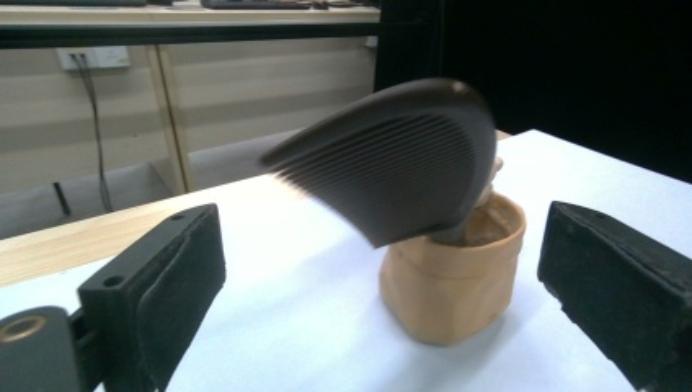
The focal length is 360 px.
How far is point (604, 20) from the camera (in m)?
0.838
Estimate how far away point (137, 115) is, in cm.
117.9
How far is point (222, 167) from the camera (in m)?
1.552
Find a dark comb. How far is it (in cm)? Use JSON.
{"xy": [392, 159], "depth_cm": 8.7}
